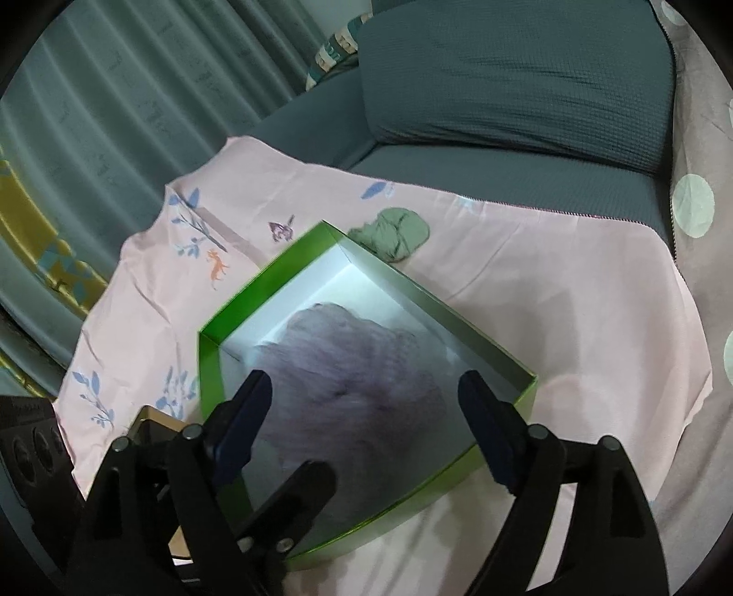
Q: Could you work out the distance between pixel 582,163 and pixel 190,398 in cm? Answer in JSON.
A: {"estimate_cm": 67.8}
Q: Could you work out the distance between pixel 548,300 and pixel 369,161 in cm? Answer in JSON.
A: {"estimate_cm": 52.2}
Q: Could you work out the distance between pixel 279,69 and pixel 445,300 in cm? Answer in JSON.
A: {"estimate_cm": 115.9}
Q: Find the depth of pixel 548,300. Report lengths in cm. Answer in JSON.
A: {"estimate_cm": 20.0}
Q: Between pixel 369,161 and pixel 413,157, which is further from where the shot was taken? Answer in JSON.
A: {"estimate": "pixel 369,161"}
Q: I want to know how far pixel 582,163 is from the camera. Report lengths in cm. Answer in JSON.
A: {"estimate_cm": 28.6}
